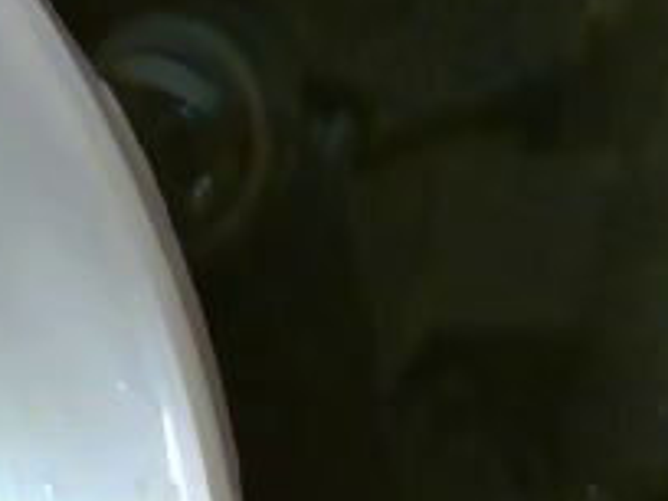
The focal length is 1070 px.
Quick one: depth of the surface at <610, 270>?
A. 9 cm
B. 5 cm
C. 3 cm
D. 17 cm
A
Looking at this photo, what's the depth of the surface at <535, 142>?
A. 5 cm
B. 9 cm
B
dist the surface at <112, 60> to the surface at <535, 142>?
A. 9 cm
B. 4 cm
B
